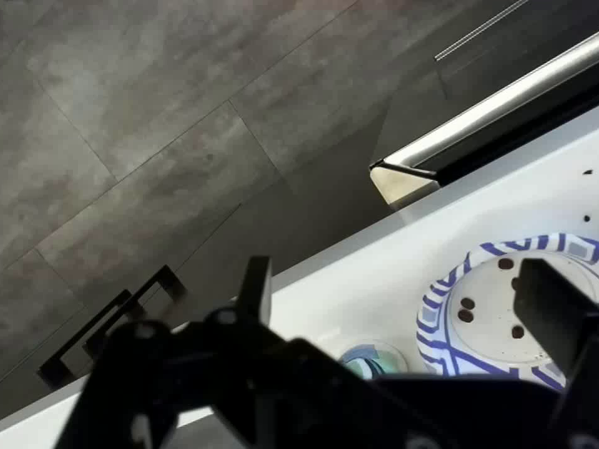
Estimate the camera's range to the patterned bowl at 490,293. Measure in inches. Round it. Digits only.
13
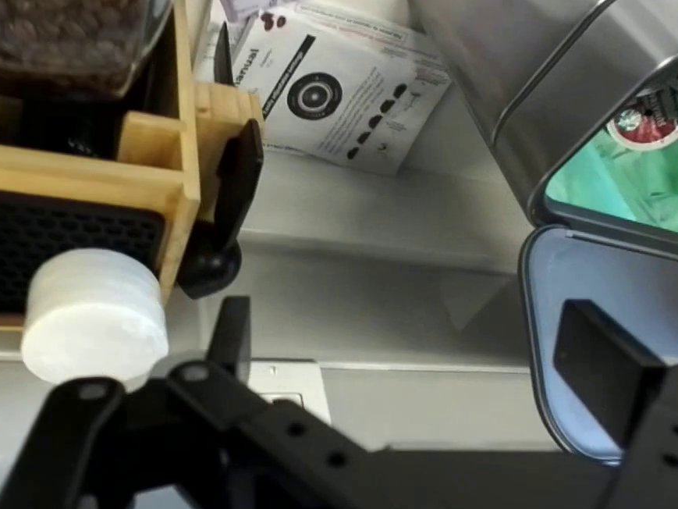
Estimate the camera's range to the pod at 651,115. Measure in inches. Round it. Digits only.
16
